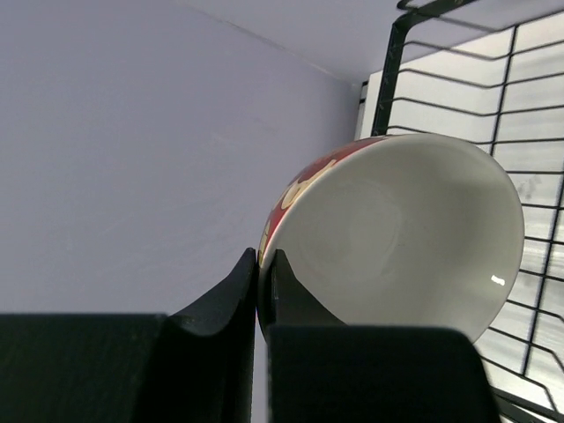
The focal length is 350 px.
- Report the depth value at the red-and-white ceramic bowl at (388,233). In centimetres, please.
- around 18.1 centimetres
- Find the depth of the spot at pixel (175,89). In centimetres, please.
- around 44.5 centimetres
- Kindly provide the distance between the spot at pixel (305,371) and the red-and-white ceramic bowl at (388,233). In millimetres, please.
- around 160 millimetres
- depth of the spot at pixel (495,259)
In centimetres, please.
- around 15.5 centimetres
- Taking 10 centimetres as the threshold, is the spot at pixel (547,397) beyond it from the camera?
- yes
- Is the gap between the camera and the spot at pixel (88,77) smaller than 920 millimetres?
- yes
